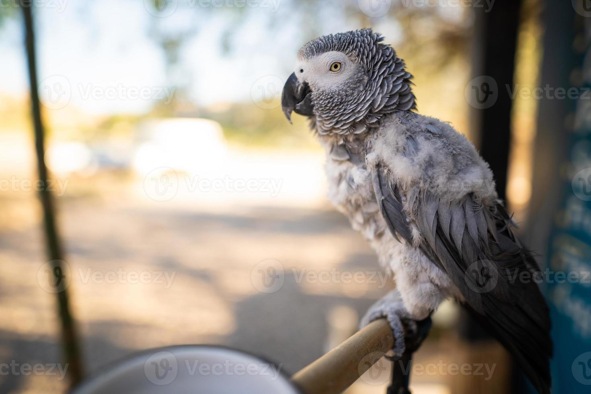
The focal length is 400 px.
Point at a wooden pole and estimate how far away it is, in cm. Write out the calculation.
Location: (47, 211)
Endpoints: (23, 7), (74, 382)
Apparent size = √((74 - 23)² + (382 - 7)²) = 378 px
Actual size ≈ 100.0 cm
Depth = focal length × actual size / apparent size = 400 × 100.0 / 378 = 105.8 cm
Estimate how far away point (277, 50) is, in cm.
128.8
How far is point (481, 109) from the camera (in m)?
1.296
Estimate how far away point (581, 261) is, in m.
1.109
